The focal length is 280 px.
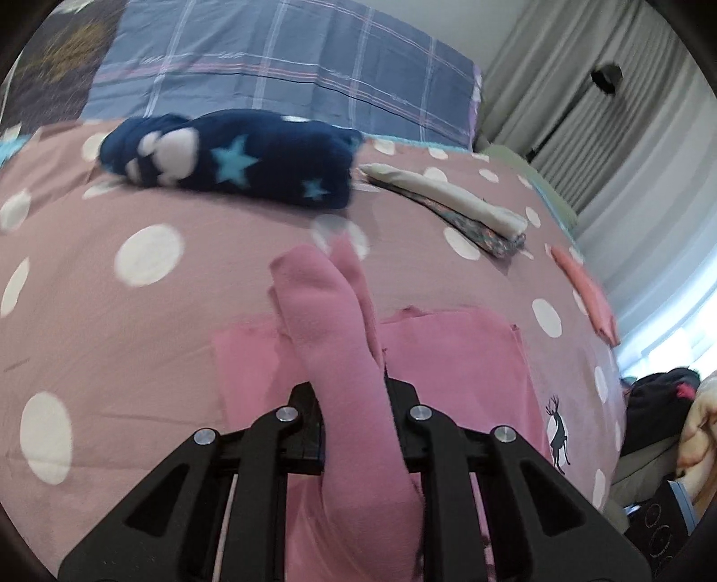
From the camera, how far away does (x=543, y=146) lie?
3.173 feet

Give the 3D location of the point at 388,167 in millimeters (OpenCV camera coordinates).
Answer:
(57, -219, 452)

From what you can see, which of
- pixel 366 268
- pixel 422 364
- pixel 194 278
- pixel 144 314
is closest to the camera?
pixel 144 314

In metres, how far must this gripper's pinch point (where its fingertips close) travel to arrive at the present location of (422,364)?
0.12

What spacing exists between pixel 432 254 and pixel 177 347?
11.76 inches

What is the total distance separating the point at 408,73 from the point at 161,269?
1061 mm

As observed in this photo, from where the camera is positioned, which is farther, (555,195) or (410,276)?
(555,195)

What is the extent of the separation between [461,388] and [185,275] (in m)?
0.26

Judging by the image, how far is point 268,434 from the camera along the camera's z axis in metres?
0.07

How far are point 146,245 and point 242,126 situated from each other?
0.516 feet

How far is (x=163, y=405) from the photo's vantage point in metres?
0.14

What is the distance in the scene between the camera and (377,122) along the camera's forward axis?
806 millimetres

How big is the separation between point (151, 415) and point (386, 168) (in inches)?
18.83

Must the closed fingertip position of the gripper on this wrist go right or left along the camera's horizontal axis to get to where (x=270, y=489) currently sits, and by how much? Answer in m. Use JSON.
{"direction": "left", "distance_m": 0.018}

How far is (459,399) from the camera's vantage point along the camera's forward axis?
22.3cm

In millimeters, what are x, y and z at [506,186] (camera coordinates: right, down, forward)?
(463, -323, 719)

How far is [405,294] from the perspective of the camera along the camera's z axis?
0.28 meters

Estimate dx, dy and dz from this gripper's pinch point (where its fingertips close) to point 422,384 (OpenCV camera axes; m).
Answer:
(0.056, 0.044, 0.089)

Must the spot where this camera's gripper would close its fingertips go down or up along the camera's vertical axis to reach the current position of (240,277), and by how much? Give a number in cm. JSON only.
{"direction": "up", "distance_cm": 4.7}

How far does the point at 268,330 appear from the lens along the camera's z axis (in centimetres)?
19.7

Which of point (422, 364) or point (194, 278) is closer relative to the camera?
point (194, 278)

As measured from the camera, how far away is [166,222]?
22.3 centimetres

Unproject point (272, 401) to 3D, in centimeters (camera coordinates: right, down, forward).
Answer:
(-5.4, 7.1, 16.5)

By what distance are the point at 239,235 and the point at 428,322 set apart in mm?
202

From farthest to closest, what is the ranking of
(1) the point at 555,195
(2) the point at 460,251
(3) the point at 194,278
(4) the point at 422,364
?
(1) the point at 555,195 > (2) the point at 460,251 > (4) the point at 422,364 > (3) the point at 194,278

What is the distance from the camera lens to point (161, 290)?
0.18 m

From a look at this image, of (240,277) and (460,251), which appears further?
(460,251)
